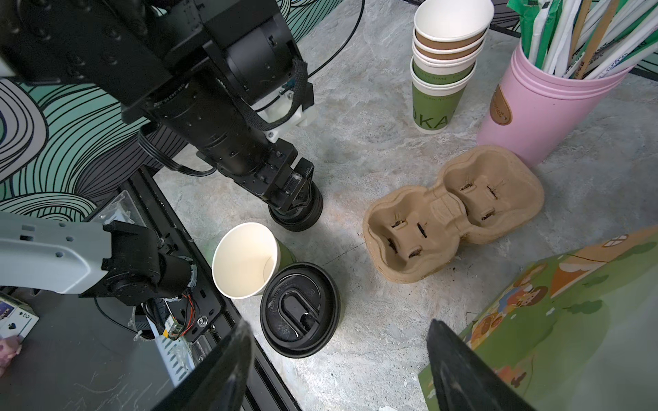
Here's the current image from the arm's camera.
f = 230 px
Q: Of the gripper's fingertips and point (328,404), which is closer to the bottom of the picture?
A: Point (328,404)
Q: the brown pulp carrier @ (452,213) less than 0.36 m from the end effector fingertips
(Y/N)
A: Y
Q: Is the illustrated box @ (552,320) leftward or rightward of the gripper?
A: Right
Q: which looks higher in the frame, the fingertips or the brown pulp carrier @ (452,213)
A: The brown pulp carrier @ (452,213)
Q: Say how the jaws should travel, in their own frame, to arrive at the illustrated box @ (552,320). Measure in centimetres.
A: Right 15.3 cm; down 5.6 cm; forward 4.8 cm
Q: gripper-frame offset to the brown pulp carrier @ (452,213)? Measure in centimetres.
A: Right 14.2 cm; down 5.1 cm; forward 18.2 cm
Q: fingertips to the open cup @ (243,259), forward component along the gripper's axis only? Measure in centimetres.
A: Approximately 20.4 cm
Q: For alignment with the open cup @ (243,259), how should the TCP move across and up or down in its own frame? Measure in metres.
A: Left 0.133 m; down 0.133 m
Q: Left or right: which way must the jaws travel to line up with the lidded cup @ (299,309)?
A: Left
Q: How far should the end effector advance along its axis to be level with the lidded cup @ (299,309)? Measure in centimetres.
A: Approximately 10.3 cm
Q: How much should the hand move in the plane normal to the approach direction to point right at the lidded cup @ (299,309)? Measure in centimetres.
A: Left 3.7 cm; down 10.9 cm
